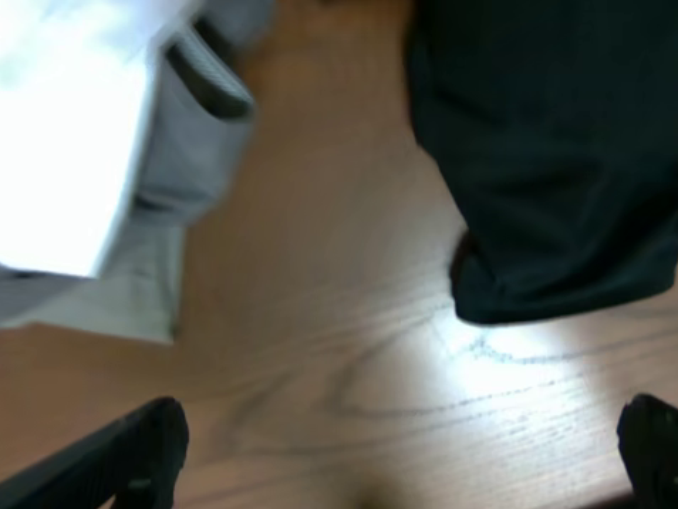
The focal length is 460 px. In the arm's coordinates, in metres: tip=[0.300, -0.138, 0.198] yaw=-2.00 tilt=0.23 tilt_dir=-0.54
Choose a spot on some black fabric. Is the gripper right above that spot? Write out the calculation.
Black fabric: at (604, 108)
Where the gripper would land: (394, 233)
Gap right in the picture ≈ 0.127 m
Gap up in the picture ≈ 0.080 m
Picture right, in the arm's axes = (cos(yaw), sin(yaw)) = (cos(-2.00), sin(-2.00)) = (-0.416, -0.909)
Picture up, in the arm's axes = (-sin(yaw), cos(yaw)) = (0.909, -0.416)
Move = gap right × picture right + gap up × picture up = 0.127 × (-0.416, -0.909) + 0.080 × (0.909, -0.416) = (0.020, -0.149) m
Goal = tip + move = (0.300, -0.138) + (0.020, -0.149) = (0.320, -0.287) m
Length of the move = √(0.020² + (-0.149)²) = 0.150 m
Lined up (within 0.02 m)? 0.150 ≥ 0.02, so no
